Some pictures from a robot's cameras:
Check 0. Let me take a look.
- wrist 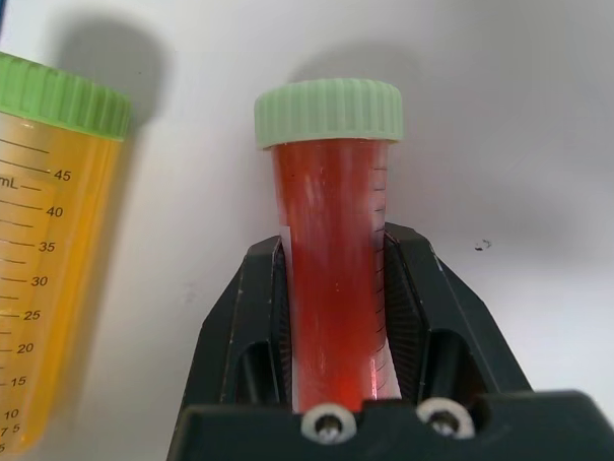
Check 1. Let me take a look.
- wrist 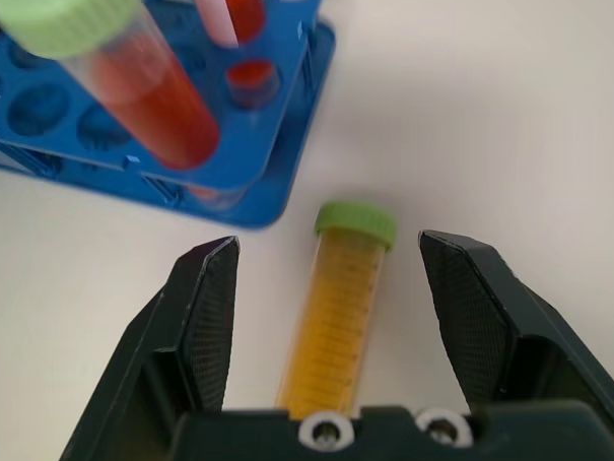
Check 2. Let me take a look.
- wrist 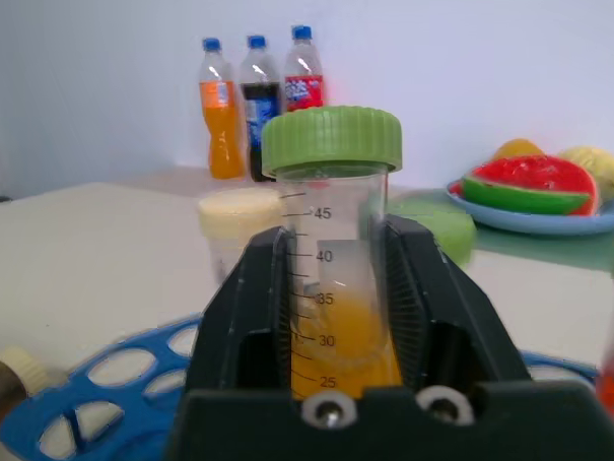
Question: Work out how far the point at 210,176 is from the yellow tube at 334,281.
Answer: About 29.7 inches, straight-line.

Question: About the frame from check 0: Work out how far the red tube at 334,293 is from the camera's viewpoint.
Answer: I'd say 3.3 inches.

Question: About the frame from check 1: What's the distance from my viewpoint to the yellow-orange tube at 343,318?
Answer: The depth is 6.3 inches.

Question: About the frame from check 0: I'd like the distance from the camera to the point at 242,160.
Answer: Around 4.2 inches.

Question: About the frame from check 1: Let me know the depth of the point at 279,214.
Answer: I'd say 7.6 inches.

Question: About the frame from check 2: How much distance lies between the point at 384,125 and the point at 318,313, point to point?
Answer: roughly 1.8 inches

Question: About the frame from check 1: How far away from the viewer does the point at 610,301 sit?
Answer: 6.8 inches from the camera.

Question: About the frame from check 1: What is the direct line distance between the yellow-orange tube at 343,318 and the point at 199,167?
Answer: Just about 3.2 inches.

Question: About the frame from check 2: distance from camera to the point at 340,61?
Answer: About 25.0 inches.

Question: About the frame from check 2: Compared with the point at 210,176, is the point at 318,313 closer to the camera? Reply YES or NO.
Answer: YES

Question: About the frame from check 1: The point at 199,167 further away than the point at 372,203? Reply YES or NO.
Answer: NO

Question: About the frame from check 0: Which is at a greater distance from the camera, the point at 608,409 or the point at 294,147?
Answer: The point at 608,409.

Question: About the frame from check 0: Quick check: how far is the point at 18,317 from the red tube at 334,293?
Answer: They're about 3.1 inches apart.

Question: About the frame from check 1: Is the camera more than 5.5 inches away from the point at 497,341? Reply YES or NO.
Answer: NO

